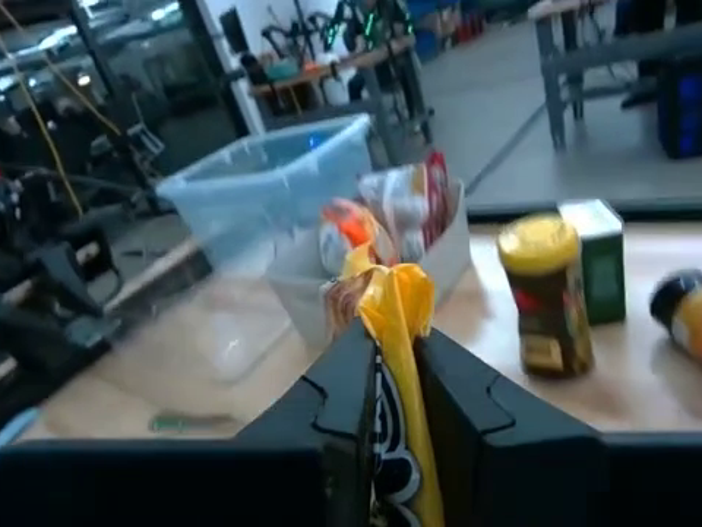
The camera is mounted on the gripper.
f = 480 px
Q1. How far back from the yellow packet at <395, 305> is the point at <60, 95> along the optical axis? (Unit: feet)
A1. 13.4

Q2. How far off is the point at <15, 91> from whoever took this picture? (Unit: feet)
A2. 12.8

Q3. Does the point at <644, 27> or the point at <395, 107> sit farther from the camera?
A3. point at <395, 107>

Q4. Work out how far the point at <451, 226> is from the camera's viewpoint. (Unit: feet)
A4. 1.5

